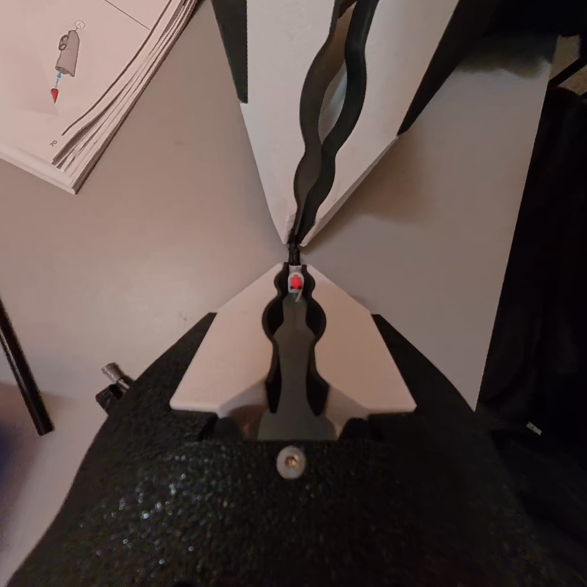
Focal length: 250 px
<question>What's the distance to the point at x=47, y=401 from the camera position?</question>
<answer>about 12.6 centimeters</answer>
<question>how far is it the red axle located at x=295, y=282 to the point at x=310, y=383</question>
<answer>about 6.0 centimeters</answer>
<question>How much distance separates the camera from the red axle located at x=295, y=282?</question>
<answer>about 12.5 centimeters</answer>
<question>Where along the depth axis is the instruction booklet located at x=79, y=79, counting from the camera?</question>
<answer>about 13.8 centimeters</answer>
